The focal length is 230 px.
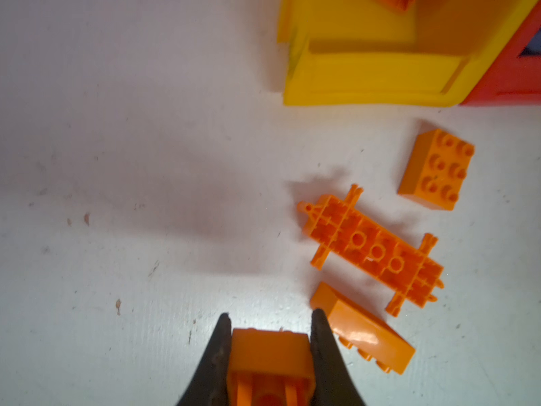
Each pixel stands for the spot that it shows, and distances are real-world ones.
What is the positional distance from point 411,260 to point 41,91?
28.7 cm

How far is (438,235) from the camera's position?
7.57 inches

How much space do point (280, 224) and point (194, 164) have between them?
0.077 m

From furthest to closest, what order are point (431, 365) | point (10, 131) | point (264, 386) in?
point (431, 365)
point (10, 131)
point (264, 386)

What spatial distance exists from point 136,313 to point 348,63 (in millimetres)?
212

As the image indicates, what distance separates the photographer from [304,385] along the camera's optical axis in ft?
0.204

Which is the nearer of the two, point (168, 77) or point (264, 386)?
point (264, 386)

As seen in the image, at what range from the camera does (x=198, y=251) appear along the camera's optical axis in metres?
0.169

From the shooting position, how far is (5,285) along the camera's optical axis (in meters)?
0.153

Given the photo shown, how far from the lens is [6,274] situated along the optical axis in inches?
6.01

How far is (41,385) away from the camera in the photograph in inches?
6.23

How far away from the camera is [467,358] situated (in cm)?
19.9

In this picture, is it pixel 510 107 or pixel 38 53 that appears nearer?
pixel 38 53

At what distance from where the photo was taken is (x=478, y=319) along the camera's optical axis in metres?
0.199

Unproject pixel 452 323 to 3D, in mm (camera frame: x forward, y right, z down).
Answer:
(196, 148, 93)

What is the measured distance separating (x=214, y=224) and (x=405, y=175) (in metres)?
0.152

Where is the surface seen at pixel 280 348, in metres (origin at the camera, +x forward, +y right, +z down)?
(0.074, 0.003, 0.043)

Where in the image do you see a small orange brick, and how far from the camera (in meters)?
(269, 347), 0.074 meters
